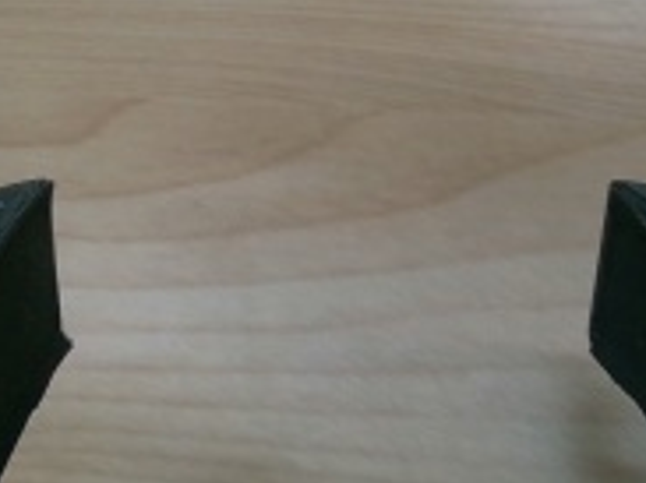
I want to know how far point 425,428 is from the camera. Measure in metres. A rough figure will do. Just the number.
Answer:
0.13
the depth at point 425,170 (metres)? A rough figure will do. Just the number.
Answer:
0.15
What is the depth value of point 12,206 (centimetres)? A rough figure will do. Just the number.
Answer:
9
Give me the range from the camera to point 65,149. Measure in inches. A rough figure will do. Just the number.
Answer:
7
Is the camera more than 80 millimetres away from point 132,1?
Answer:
Yes.
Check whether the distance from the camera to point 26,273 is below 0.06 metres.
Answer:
No.
